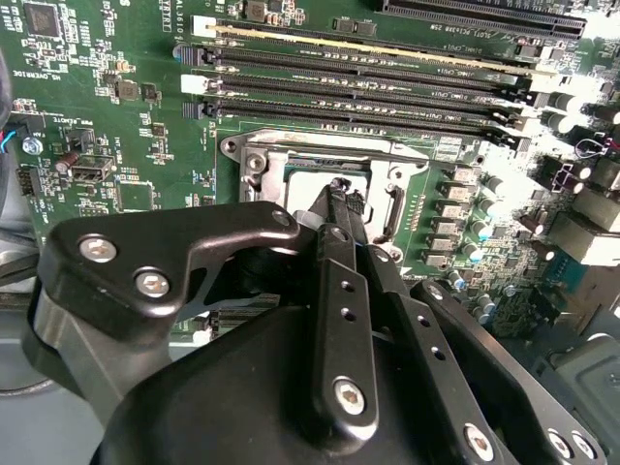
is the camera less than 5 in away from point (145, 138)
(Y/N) N
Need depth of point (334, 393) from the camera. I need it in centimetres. Roughly 6.2 cm
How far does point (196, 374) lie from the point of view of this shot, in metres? Roughly 0.063 m
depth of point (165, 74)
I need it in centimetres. Roughly 16.2 cm
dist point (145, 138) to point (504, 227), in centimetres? Roughly 19.6 cm
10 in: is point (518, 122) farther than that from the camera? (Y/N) N
